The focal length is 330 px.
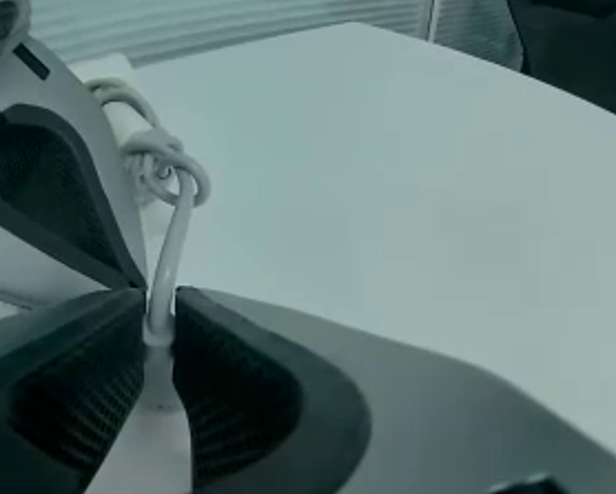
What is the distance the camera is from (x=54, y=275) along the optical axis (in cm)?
10.3

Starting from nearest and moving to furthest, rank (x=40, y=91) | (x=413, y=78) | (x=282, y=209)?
(x=40, y=91) → (x=282, y=209) → (x=413, y=78)

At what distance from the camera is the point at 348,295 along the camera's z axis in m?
0.23

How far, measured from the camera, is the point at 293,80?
1.303 ft

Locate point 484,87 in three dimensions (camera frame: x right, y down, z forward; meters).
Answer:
(0.252, -0.191, 0.434)

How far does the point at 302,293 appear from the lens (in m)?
0.22

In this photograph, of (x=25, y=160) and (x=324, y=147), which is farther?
(x=324, y=147)

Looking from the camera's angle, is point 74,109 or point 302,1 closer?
point 74,109

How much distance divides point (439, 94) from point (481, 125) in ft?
0.24

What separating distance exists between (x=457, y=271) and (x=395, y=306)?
0.05 meters

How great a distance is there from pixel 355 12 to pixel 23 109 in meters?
0.77

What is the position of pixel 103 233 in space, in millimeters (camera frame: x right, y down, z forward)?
(-79, -1, 119)

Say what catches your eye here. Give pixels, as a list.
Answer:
- cord (169, 258)

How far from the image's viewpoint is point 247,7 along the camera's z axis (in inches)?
18.97

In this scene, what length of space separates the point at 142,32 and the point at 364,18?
52.5 centimetres

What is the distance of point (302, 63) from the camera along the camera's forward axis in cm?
43.5

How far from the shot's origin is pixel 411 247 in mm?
255

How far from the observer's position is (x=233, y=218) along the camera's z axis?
0.25 metres
